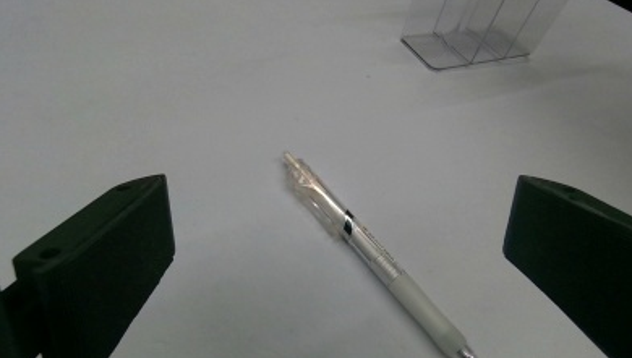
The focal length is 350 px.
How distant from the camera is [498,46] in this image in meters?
0.356

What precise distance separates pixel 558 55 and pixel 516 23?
3.06 inches

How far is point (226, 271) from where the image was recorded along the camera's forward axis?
16.5cm

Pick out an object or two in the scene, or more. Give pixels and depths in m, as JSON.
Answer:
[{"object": "pen", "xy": [378, 258], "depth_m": 0.175}]

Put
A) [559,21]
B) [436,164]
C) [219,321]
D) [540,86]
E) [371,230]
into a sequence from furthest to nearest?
1. [559,21]
2. [540,86]
3. [436,164]
4. [371,230]
5. [219,321]

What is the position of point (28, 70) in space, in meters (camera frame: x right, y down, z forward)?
(-0.191, -0.072, 0.233)

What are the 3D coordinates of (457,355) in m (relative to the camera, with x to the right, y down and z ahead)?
(0.061, 0.076, 0.149)

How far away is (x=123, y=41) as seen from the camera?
271 millimetres

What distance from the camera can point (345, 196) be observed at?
205 millimetres

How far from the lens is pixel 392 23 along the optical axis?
1.183 feet

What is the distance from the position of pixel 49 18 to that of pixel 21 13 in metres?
0.019

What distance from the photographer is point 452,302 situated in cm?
17.2

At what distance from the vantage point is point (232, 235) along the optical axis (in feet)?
0.584

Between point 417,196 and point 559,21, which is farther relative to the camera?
point 559,21

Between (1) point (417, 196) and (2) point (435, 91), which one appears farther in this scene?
(2) point (435, 91)

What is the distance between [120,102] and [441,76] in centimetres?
25.3

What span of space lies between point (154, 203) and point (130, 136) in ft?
0.503

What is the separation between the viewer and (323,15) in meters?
0.350
